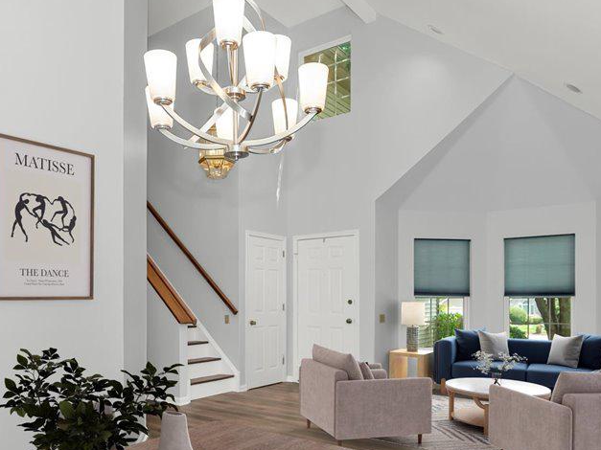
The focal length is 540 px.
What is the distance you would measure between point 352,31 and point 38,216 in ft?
17.9

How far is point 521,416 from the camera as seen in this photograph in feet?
12.2

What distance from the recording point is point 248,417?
515cm

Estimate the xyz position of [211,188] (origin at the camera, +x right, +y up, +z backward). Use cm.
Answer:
(-115, 45, -689)

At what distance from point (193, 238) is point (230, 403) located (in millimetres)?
2274

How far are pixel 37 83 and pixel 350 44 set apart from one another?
5.16 metres

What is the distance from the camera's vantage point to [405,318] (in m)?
6.85

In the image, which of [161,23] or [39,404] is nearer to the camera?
[39,404]

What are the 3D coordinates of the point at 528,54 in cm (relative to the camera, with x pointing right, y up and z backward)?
(187, 139, -482)

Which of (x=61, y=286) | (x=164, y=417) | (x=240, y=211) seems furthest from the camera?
(x=240, y=211)

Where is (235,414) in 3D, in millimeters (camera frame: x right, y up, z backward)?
(-668, -1923, -5286)

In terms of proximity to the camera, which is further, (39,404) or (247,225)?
(247,225)

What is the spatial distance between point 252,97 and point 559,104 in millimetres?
3625

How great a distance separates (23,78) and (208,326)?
436cm

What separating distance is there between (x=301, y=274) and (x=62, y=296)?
4.65 meters

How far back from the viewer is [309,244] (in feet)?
24.0

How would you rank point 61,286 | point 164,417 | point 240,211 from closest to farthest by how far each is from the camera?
point 164,417 < point 61,286 < point 240,211

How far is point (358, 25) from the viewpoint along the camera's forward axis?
23.7ft

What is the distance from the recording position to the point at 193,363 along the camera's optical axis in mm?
6076

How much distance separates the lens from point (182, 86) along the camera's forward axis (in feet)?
24.4

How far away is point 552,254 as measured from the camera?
7.21 m

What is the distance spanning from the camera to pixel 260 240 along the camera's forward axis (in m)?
7.01

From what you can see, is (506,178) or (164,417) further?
(506,178)
